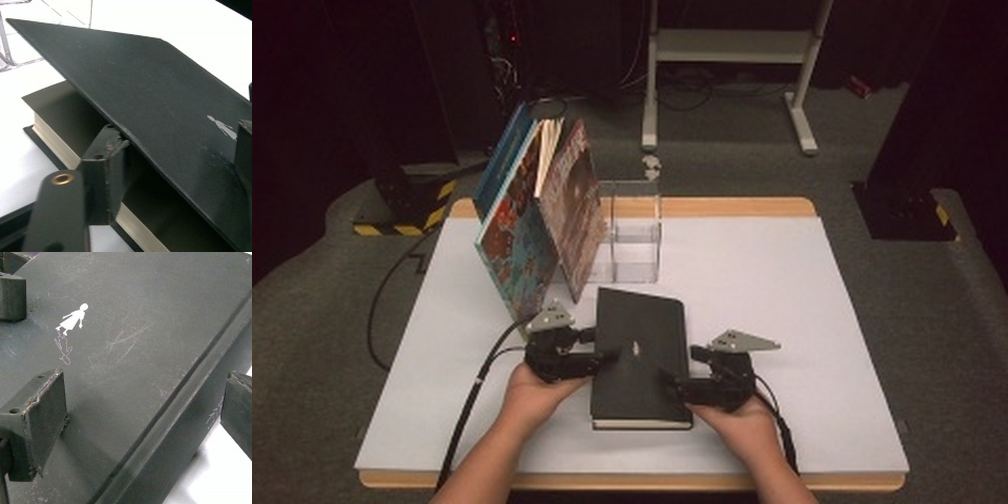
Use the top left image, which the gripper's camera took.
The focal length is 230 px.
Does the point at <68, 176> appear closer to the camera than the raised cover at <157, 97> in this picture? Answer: Yes.
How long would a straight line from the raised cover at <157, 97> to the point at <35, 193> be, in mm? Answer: About 101 mm, straight-line.
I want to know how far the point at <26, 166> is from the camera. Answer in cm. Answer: Roughly 16.6 cm from the viewpoint.
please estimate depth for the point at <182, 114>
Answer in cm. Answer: I'd say 15.8 cm.
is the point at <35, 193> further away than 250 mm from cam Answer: No.
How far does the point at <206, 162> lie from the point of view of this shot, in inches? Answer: 5.0 in, roughly.
